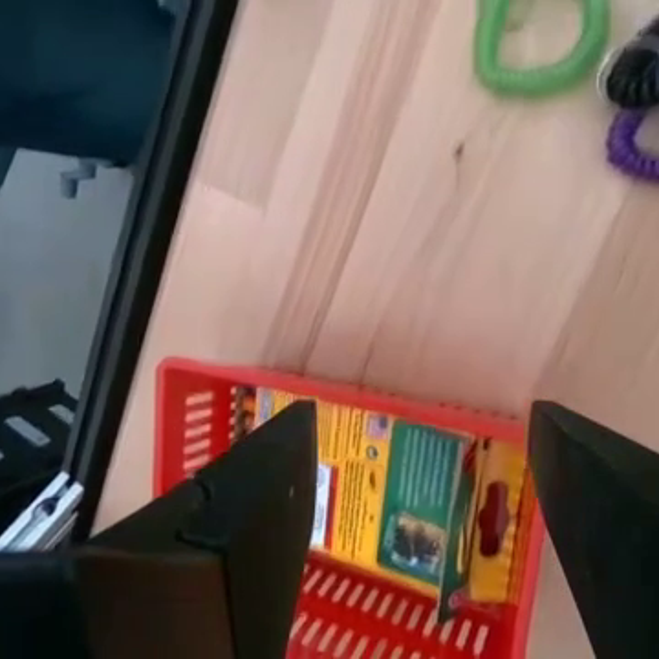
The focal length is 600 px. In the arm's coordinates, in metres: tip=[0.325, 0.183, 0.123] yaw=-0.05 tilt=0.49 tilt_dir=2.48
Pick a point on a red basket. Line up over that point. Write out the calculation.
Red basket: pixel (363, 615)
Going straight down, the gripper lands at: (541, 349)
Gap right in the picture ≈ -0.065 m
Gap up in the picture ≈ -0.112 m
Picture right, in the arm's axes = (cos(yaw), sin(yaw)) = (cos(-0.05), sin(-0.05)) = (0.999, -0.050)
Picture up, in the arm's axes = (-sin(yaw), cos(yaw)) = (0.050, 0.999)
Move = gap right · picture right + gap up · picture up = -0.065 · (0.999, -0.050) + (-0.112) · (0.050, 0.999) = (-0.071, -0.109) m
Goal = tip + move = (0.325, 0.183) + (-0.071, -0.109) = (0.254, 0.074) m
Distance to move = √((-0.071)² + (-0.109)²) = 0.130 m
Lined up to begin with (within 0.02 m)? 0.130 ≥ 0.02, so no
